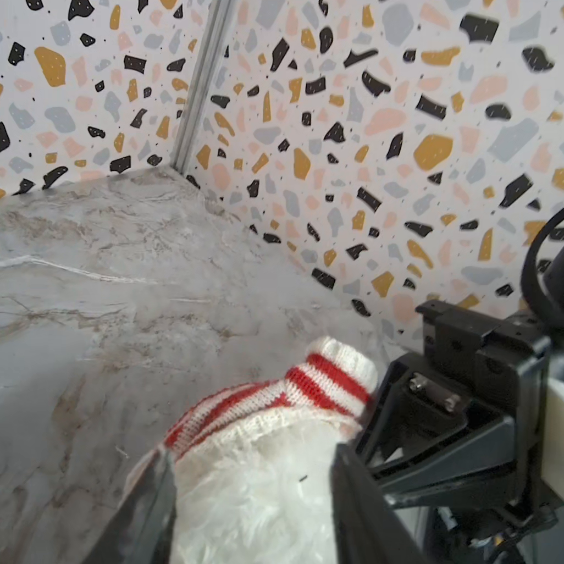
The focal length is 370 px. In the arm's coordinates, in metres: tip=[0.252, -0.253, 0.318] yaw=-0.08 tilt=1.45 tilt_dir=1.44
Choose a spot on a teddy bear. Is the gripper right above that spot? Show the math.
Teddy bear: pixel (246, 524)
Going straight down, the gripper lands at: (195, 555)
Error right in the picture ≈ 0.016 m
Error up in the picture ≈ 0.009 m
Picture right, in the arm's axes = (cos(yaw), sin(yaw)) = (cos(-0.08), sin(-0.08)) = (0.997, -0.080)
Picture up, in the arm's axes = (-sin(yaw), cos(yaw)) = (0.080, 0.997)
Move = error right × picture right + error up × picture up = 0.016 × (0.997, -0.080) + 0.009 × (0.080, 0.997) = (0.017, 0.008) m
New position = tip + move = (0.252, -0.253) + (0.017, 0.008) = (0.269, -0.245) m
Distance to move = √(0.017² + 0.008²) = 0.019 m
Lined up (within 0.02 m)? 0.019 < 0.02, so yes
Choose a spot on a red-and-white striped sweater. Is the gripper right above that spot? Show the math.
Red-and-white striped sweater: pixel (233, 415)
Going straight down, the gripper lands at: (195, 555)
Error right in the picture ≈ 0.013 m
Error up in the picture ≈ 0.052 m
Picture right, in the arm's axes = (cos(yaw), sin(yaw)) = (cos(-0.08), sin(-0.08)) = (0.997, -0.080)
Picture up, in the arm's axes = (-sin(yaw), cos(yaw)) = (0.080, 0.997)
Move = error right × picture right + error up × picture up = 0.013 × (0.997, -0.080) + 0.052 × (0.080, 0.997) = (0.017, 0.051) m
New position = tip + move = (0.252, -0.253) + (0.017, 0.051) = (0.269, -0.202) m
Distance to move = √(0.017² + 0.051²) = 0.054 m
Lined up (within 0.02 m)? 0.054 ≥ 0.02, so no
